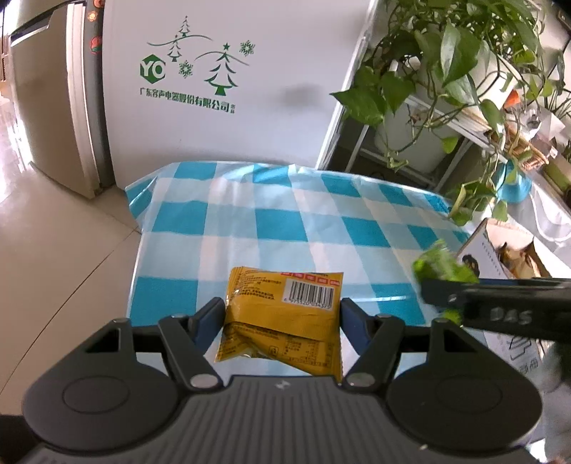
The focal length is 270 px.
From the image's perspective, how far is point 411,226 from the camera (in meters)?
0.37

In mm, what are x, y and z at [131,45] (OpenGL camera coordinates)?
(-286, 368, -342)

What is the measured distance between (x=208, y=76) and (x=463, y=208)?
19.17 inches

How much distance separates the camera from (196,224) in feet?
0.89

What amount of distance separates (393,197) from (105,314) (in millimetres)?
593

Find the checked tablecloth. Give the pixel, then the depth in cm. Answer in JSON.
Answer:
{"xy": [271, 228], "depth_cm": 29.2}

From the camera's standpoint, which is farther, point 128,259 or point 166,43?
point 128,259

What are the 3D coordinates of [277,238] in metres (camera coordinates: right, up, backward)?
(-0.005, 0.001, -0.281)

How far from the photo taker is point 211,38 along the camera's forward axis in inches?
12.12

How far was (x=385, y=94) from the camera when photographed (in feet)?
1.01

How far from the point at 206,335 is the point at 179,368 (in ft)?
0.15

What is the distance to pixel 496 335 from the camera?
8.69 inches

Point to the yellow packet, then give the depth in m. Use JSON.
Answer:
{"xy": [282, 318], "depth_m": 0.125}

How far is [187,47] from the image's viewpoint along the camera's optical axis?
326 mm

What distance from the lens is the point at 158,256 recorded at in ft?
0.76

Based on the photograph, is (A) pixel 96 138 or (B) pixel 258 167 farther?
(A) pixel 96 138

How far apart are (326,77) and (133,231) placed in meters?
0.55

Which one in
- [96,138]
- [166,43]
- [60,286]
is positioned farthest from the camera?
[96,138]

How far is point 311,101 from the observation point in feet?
1.12
